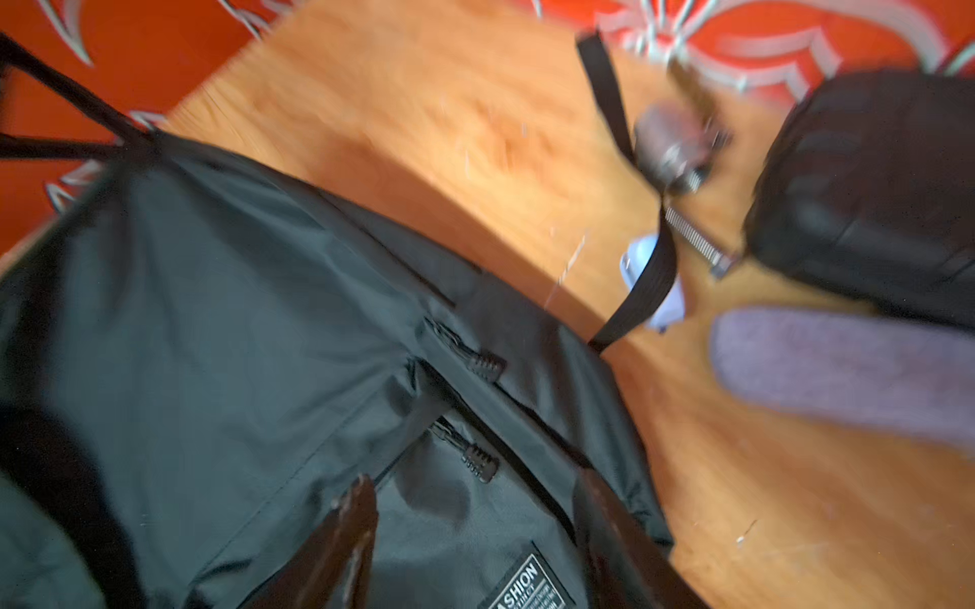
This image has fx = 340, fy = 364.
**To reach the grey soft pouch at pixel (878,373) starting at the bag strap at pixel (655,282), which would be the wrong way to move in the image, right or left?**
left

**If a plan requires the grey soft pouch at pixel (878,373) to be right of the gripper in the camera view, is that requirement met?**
yes

